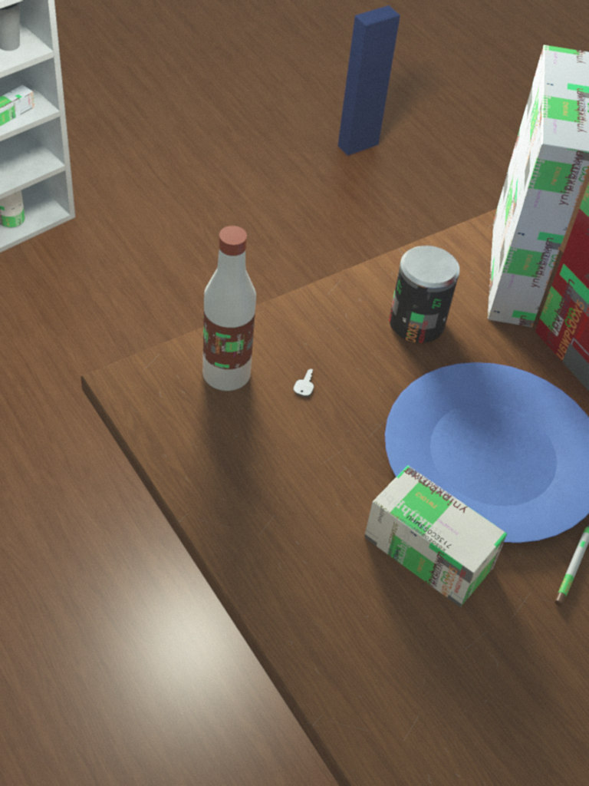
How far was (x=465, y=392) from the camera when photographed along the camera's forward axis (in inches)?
55.23

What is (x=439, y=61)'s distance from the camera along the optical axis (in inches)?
136.43

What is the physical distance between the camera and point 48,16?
244.3cm

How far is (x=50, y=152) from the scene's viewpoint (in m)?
2.782

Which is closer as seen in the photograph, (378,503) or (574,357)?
(378,503)

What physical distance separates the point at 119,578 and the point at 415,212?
1.331m

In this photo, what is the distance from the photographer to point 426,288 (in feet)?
4.527

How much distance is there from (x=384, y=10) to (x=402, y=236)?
22.48 inches

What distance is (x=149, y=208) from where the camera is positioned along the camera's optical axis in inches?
115.77

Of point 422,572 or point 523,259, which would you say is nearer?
point 422,572

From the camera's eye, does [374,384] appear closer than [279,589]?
No

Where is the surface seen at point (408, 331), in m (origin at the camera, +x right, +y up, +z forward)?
(0.146, 0.078, 1.445)

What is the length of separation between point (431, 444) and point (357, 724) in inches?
14.44

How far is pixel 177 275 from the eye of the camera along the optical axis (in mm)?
2794

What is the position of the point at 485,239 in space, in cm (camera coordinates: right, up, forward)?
(27.1, 21.9, 159.8)

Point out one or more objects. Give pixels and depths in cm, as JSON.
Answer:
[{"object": "plate", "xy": [496, 446], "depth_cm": 135.8}, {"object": "box", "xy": [434, 535], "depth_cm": 118.9}]

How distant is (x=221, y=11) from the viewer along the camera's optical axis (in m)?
3.546

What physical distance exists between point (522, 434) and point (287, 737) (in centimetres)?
94.9
